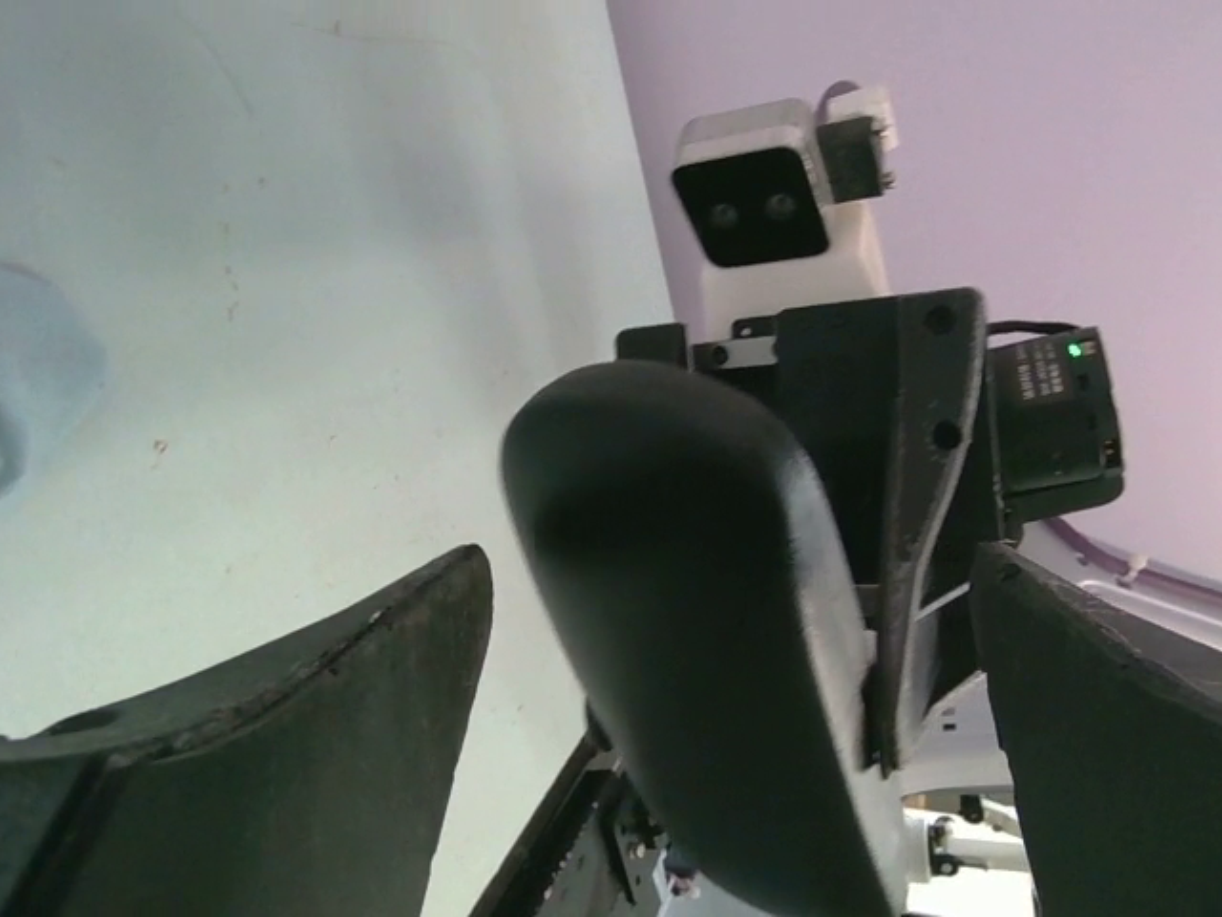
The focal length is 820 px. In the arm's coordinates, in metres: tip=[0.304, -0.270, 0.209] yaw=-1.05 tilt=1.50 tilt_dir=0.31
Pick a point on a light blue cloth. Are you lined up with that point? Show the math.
Light blue cloth: at (10, 348)
Going straight down, the gripper lands at: (728, 559)
Error right in the picture: about -0.024 m
Error up in the picture: about 0.073 m
Picture right, in the arm's axes = (cos(yaw), sin(yaw)) = (cos(-1.05), sin(-1.05)) = (0.498, -0.867)
Picture up, in the arm's axes = (-sin(yaw), cos(yaw)) = (0.867, 0.498)
Move = error right * picture right + error up * picture up = -0.024 * (0.498, -0.867) + 0.073 * (0.867, 0.498) = (0.051, 0.057) m
Target = tip + move = (0.304, -0.270) + (0.051, 0.057) = (0.355, -0.213) m
Length of the move = sqrt(0.051^2 + 0.057^2) = 0.076 m
Lined up (within 0.02 m)? 0.076 >= 0.02, so no
